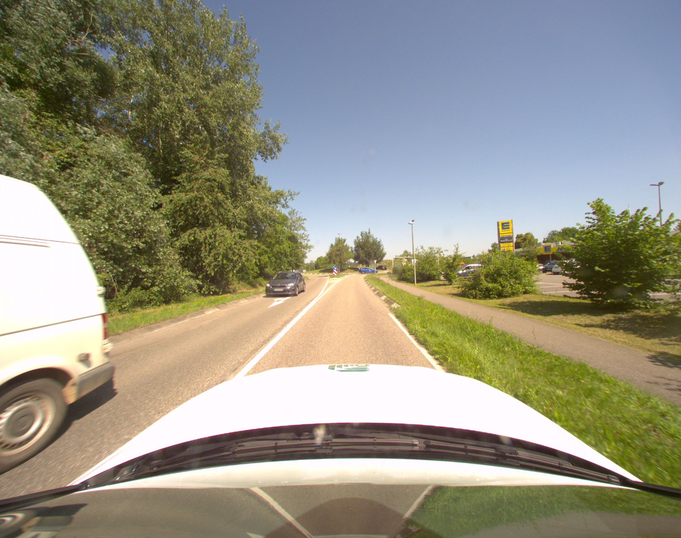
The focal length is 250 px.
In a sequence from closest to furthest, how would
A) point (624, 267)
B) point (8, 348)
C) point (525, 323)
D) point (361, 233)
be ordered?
point (8, 348)
point (525, 323)
point (624, 267)
point (361, 233)

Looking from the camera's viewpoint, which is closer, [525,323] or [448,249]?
[525,323]

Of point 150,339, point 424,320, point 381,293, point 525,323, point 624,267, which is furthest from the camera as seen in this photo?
point 381,293

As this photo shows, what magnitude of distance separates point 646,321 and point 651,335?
3.75ft

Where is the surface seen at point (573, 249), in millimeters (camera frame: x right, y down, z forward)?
(8240, -640, 9210)

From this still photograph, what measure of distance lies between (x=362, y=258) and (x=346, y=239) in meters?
7.04

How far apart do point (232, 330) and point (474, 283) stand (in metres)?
12.6

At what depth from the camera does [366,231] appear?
243 ft

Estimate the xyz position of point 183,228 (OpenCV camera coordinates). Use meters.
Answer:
(-9.89, -2.37, 15.58)

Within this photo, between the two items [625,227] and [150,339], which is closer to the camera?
[150,339]

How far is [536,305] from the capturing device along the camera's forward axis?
1038cm

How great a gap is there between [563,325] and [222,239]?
14.7m

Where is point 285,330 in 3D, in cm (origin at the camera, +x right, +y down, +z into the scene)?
(-147, 154, 633)

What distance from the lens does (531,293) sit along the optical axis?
523 inches

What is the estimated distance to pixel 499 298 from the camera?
1310cm

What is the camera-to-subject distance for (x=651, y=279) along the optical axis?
25.2ft

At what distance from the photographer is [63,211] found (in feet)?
8.58

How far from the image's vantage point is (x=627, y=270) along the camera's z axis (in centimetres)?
774

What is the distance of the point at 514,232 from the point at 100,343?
150 ft

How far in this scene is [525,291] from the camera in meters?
13.8

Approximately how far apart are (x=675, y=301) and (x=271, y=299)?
44.9 feet

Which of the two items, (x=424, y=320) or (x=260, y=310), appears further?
(x=260, y=310)

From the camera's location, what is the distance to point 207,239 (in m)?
14.5
